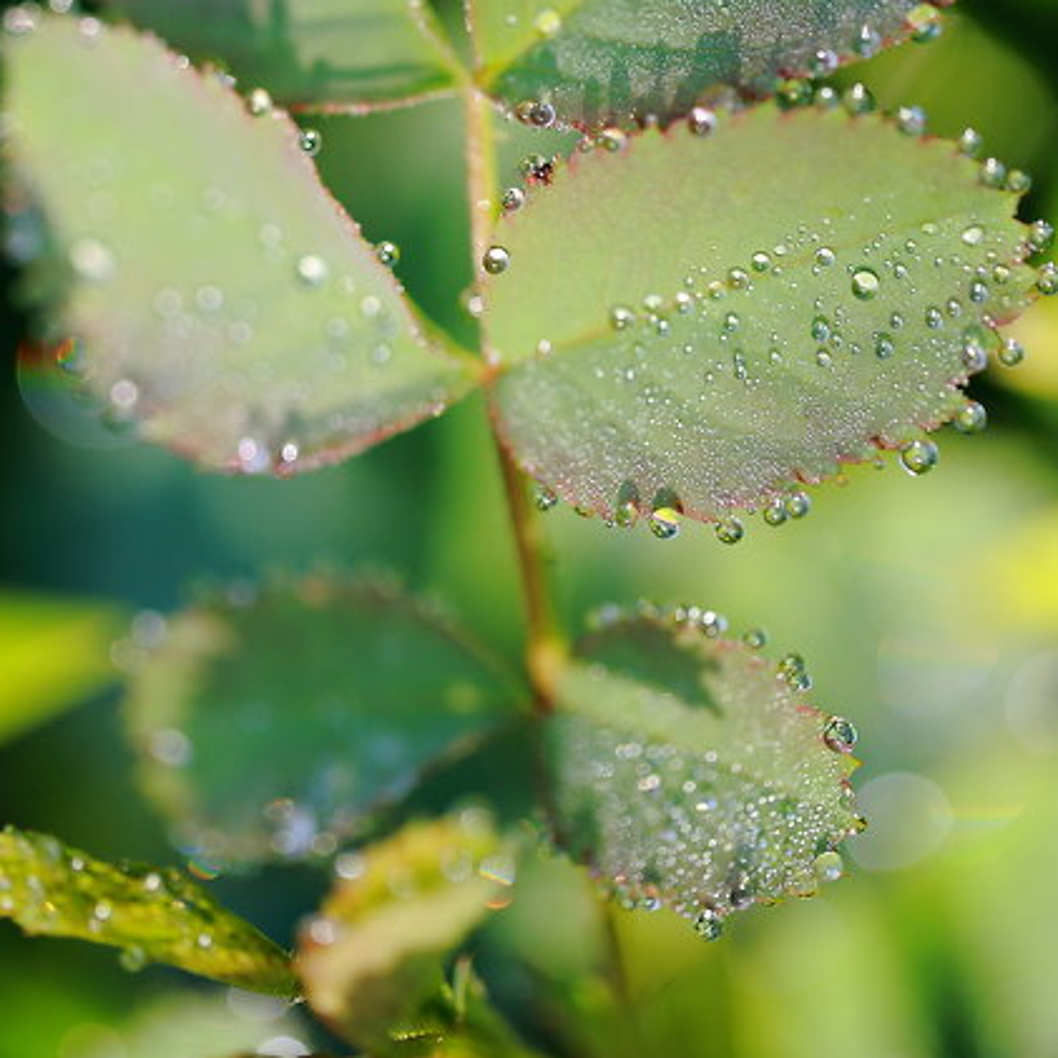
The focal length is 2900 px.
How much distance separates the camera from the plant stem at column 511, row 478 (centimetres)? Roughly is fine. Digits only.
9
